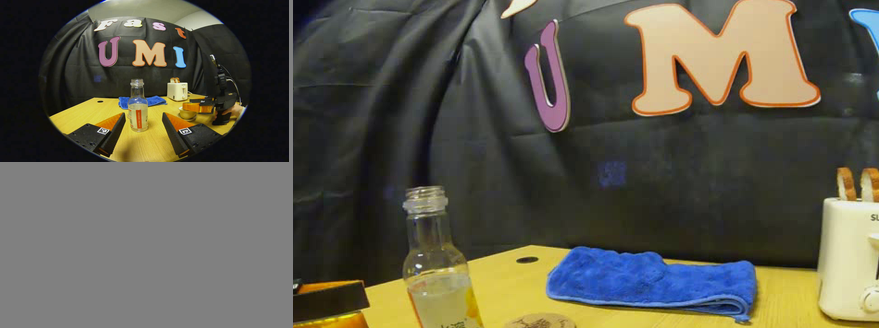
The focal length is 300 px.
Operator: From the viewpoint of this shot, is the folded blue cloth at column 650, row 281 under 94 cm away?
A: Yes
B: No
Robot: A
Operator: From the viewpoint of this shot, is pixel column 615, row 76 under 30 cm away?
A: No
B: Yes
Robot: A
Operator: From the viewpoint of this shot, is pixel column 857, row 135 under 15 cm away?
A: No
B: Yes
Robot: A
